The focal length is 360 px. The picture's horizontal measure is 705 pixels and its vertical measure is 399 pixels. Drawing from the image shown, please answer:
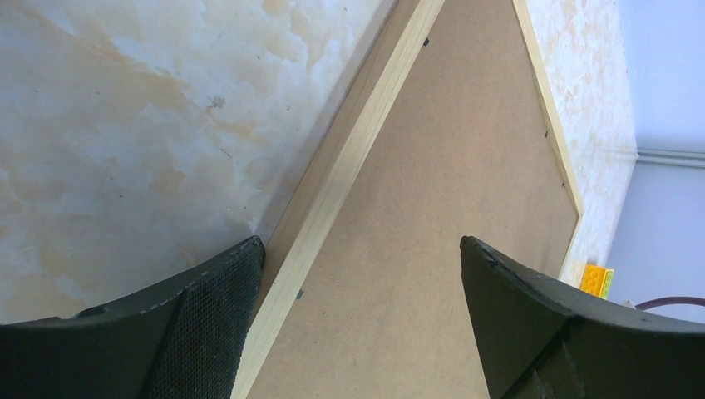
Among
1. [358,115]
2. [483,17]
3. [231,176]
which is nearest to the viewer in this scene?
[231,176]

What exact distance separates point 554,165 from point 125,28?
413 millimetres

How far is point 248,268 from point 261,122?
56 millimetres

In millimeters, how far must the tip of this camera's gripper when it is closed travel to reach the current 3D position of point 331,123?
58

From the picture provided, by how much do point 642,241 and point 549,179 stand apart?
63.6 centimetres

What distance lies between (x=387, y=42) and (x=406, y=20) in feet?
0.051

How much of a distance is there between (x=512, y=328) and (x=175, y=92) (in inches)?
4.94

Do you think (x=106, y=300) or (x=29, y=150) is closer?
(x=29, y=150)

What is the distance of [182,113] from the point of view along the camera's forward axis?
0.119 m

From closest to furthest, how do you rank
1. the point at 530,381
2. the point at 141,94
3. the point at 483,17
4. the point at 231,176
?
the point at 530,381 < the point at 141,94 < the point at 231,176 < the point at 483,17

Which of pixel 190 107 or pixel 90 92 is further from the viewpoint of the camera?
pixel 190 107

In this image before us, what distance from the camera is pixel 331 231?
0.173m

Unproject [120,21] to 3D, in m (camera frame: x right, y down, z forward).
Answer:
(-0.068, -0.051, 0.102)

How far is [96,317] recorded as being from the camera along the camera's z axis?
0.067 meters

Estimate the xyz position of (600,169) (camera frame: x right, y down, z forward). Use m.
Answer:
(0.401, -0.050, 0.589)

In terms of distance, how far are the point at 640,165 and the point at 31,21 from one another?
1105 millimetres

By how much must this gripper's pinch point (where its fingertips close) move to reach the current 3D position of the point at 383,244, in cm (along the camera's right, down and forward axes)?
(1.4, 0.7, 5.7)

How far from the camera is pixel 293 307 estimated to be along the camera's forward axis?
16.5 cm

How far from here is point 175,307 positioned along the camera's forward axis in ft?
0.265

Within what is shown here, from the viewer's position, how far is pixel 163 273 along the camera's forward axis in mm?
125

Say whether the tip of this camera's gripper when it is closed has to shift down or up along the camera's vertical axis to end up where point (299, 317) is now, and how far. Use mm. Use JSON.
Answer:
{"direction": "down", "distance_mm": 37}

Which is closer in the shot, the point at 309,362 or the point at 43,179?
the point at 43,179

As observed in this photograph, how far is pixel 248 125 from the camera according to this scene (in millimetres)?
137

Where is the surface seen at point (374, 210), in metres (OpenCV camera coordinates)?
(0.009, 0.006, 0.194)

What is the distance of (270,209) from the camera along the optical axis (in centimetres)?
15.1

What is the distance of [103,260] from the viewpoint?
4.37 inches

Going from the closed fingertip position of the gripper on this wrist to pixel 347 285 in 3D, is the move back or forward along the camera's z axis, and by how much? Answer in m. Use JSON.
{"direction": "forward", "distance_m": 0.041}
